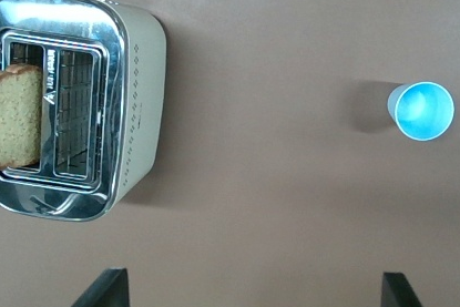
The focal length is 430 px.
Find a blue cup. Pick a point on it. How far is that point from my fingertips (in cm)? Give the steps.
Where the fingertips would meet: at (255, 295), depth ≈ 16.4 cm
Blue cup: at (420, 106), depth ≈ 61.5 cm
Forward = object depth - fingertip depth = 61.5 - 16.4 = 45.1 cm
Right of the fingertips ≈ 20.8 cm
Down from the fingertips ≈ -10.0 cm
Total distance = √(forward² + right² + down²) = √(45.1² + 20.8² + (-10.0)²) = 50.7 cm
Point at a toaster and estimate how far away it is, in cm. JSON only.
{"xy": [98, 50], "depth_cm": 44.4}
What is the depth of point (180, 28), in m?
0.618
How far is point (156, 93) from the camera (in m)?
0.583
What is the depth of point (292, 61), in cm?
62.8
